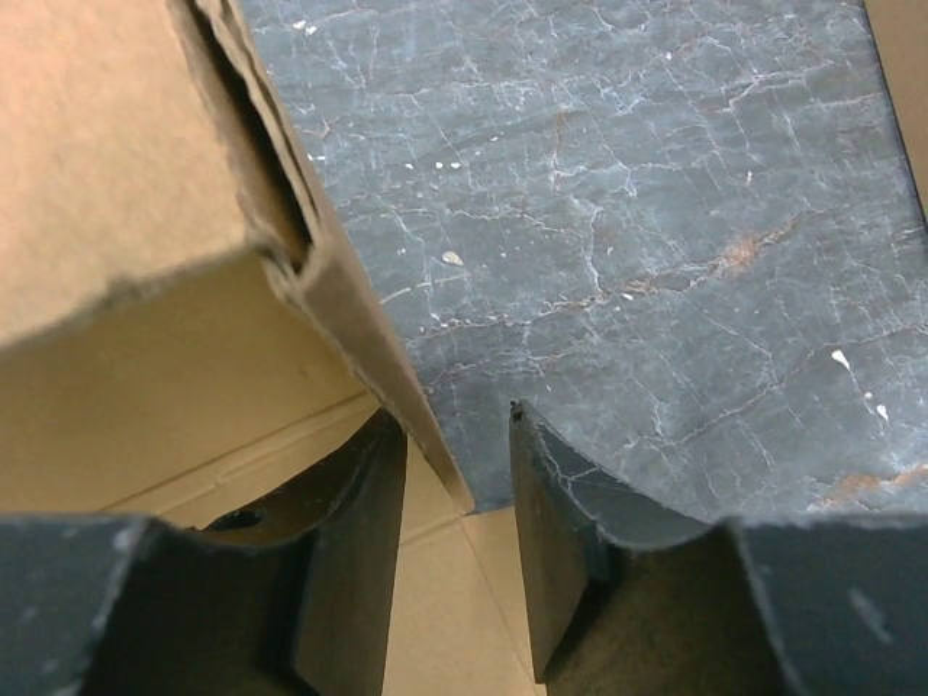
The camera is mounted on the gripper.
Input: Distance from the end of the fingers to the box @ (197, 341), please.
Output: around 0.111 meters
